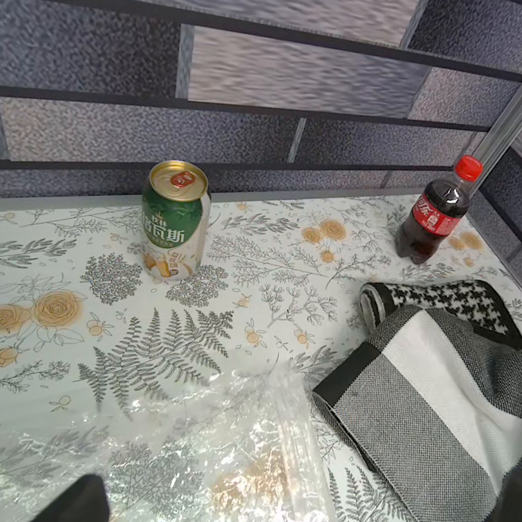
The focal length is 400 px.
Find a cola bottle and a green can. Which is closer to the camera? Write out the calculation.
Cola bottle: at (441, 206), depth ~ 53.4 cm
Green can: at (177, 203), depth ~ 37.2 cm
Depths: 37.2 < 53.4
Answer: green can
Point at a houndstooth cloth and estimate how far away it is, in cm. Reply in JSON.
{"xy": [453, 406], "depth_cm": 40.3}
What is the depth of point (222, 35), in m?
0.44
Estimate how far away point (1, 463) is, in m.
0.31
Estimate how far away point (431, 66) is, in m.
0.59
